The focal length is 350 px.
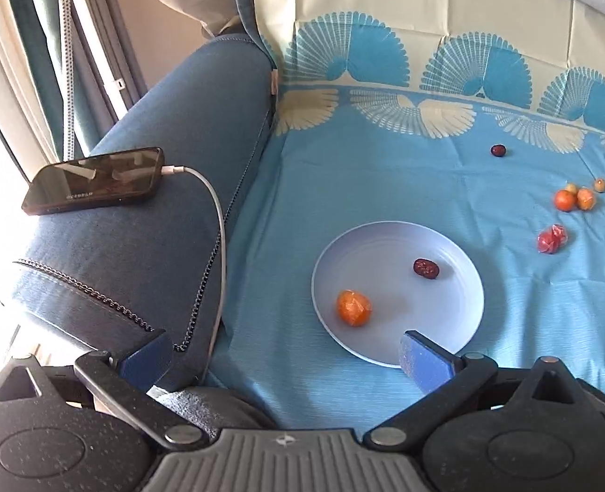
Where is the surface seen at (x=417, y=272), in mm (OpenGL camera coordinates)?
(135, -31, -394)

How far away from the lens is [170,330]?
0.292 metres

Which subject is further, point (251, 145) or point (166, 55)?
point (166, 55)

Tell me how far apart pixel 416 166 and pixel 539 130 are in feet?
1.170

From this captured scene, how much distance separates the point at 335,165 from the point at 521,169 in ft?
1.130

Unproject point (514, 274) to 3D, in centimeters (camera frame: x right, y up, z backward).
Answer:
(27.5, -3.6, -39.0)

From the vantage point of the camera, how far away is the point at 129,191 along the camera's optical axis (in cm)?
29.4

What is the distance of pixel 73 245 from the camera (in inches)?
10.24

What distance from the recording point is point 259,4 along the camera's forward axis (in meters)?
0.597

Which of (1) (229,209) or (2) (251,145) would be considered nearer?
(1) (229,209)

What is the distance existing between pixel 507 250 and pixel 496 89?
0.434m

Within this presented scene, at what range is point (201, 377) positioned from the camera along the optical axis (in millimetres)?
327

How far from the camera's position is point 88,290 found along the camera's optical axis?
241 millimetres

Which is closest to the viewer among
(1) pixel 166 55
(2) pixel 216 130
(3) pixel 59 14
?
(2) pixel 216 130

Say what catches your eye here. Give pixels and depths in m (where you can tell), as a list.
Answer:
- orange wrapped fruit [352, 307]: 0.351 m
- phone [95, 180]: 0.304 m
- dark red date [426, 268]: 0.389 m
- dark fruit [498, 151]: 0.547 m
- red wrapped fruit [553, 239]: 0.398 m
- pale blue plate [392, 348]

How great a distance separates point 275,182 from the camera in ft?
1.741

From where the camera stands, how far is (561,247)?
41.4 cm

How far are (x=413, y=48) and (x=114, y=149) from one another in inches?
23.45
